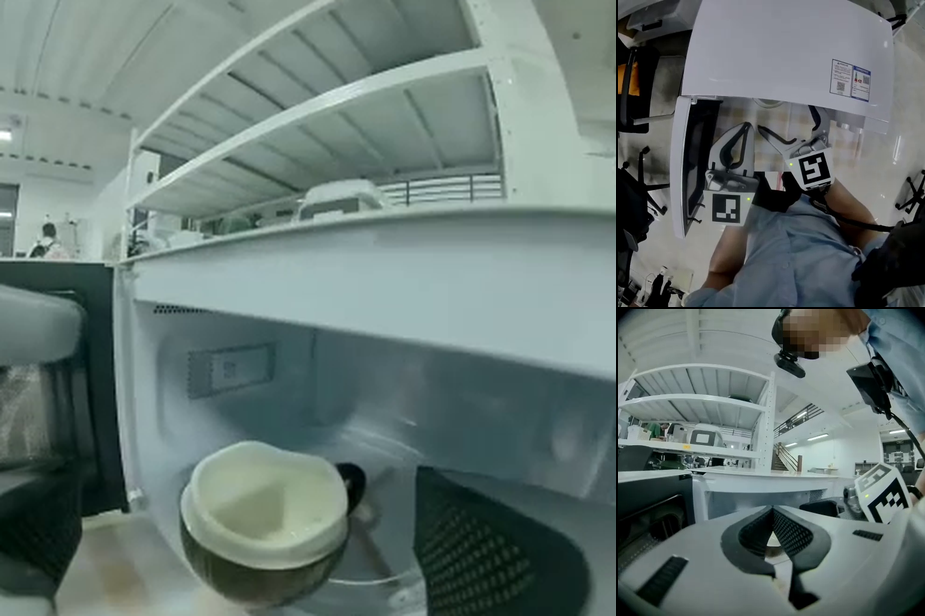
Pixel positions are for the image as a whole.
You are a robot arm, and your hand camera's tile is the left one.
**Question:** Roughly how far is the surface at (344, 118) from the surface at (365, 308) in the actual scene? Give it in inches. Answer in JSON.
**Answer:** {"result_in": 37}

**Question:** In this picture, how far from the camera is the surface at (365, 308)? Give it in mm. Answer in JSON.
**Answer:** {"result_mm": 78}

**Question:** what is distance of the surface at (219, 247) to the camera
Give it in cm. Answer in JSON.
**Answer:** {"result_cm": 12}

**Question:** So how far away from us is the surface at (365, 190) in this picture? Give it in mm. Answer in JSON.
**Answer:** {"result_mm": 842}

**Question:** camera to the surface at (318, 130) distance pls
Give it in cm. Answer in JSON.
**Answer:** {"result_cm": 88}

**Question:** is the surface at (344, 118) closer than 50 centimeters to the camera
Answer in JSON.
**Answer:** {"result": false}

